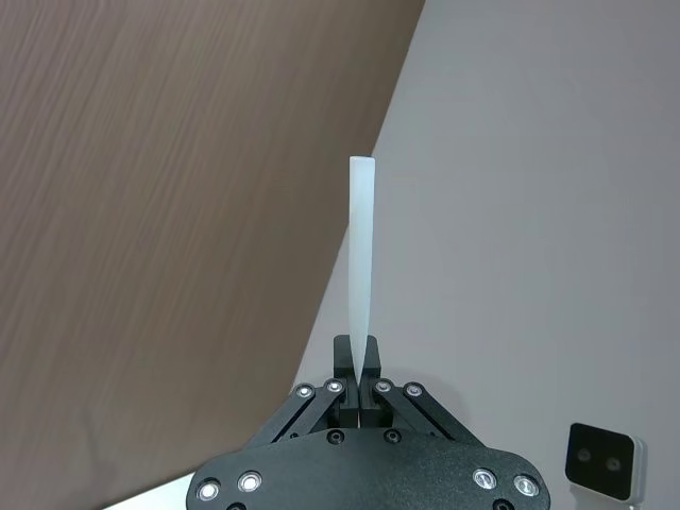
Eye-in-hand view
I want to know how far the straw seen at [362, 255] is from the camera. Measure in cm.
15 cm
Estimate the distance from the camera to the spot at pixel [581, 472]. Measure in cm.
26 cm
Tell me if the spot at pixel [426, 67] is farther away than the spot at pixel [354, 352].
yep
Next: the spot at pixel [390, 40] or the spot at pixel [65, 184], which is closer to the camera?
the spot at pixel [65, 184]
